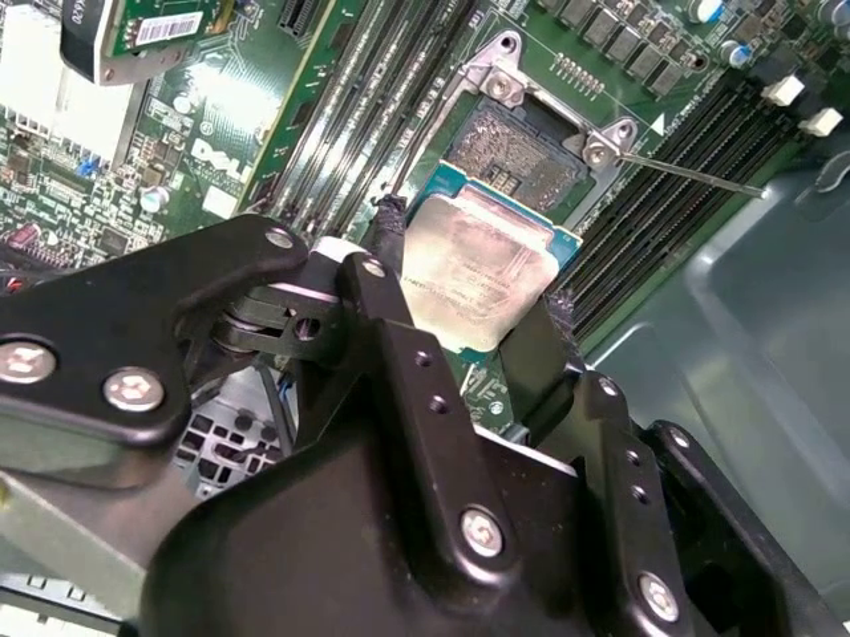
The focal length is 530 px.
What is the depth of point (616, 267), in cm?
23.2
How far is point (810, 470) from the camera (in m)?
0.148
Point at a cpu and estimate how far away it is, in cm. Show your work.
Pixel: (485, 259)
Edge pixels: (405, 230), (531, 303)
Apparent span = sqrt((531 - 405)^2 + (303 - 230)^2) = 146 px
Physical span ≈ 4.1 cm
Depth = focal length * physical span / apparent span = 530 * 4.1 / 146 = 14.9 cm
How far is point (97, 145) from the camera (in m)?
0.206
